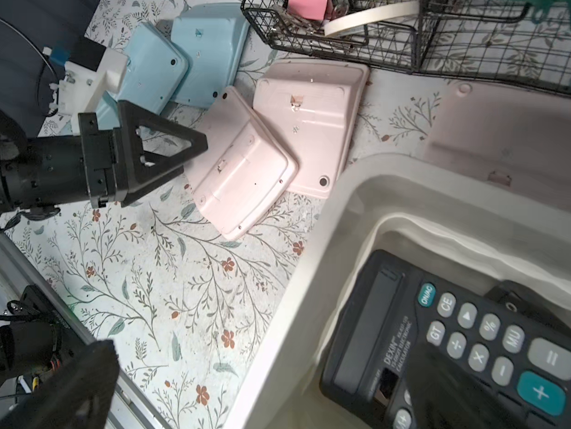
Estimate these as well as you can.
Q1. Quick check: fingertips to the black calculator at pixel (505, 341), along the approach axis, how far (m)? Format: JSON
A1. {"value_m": 0.085}

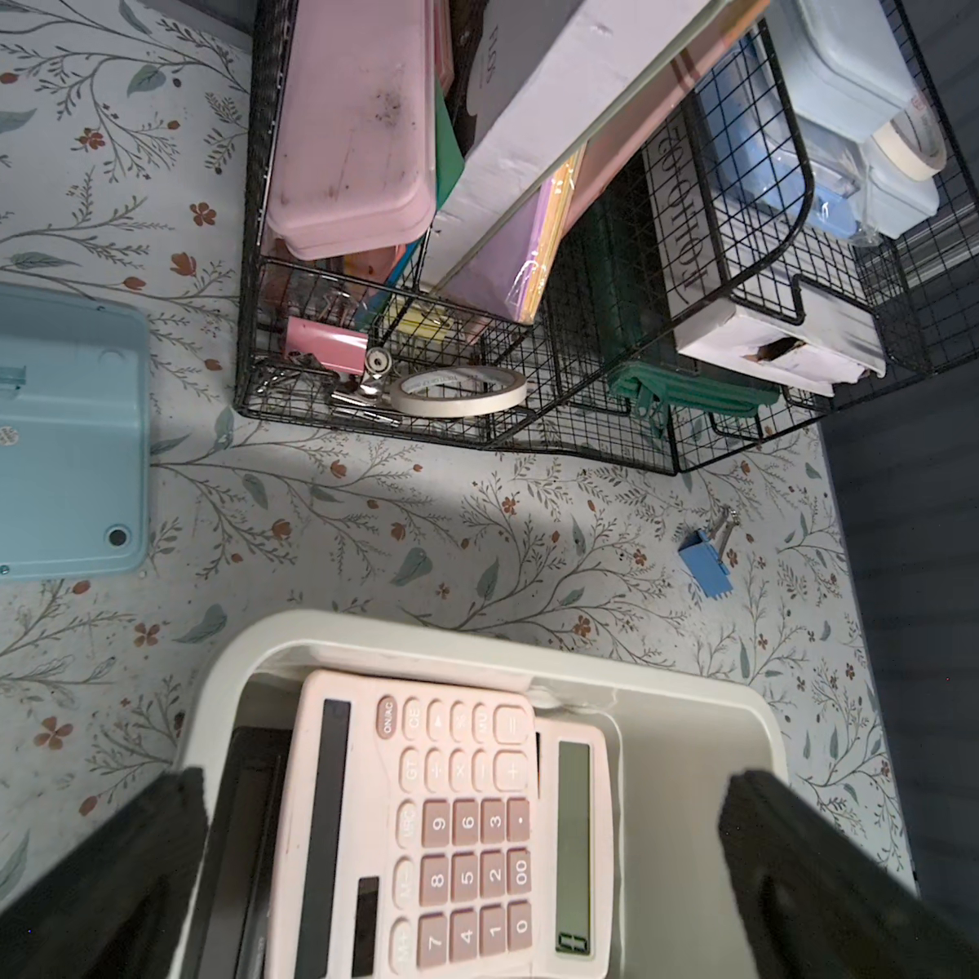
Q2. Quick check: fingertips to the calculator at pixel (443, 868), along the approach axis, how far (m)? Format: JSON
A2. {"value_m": 0.092}

